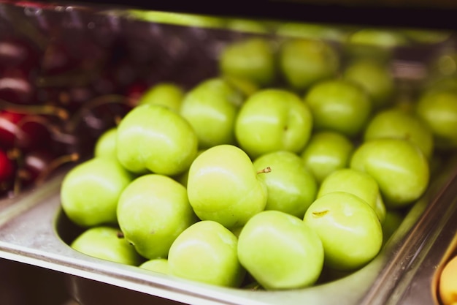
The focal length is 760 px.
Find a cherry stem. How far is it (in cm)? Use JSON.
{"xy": [95, 104], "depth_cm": 43.2}
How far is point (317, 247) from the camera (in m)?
0.308
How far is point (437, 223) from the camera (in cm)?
34.0
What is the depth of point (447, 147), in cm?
40.7
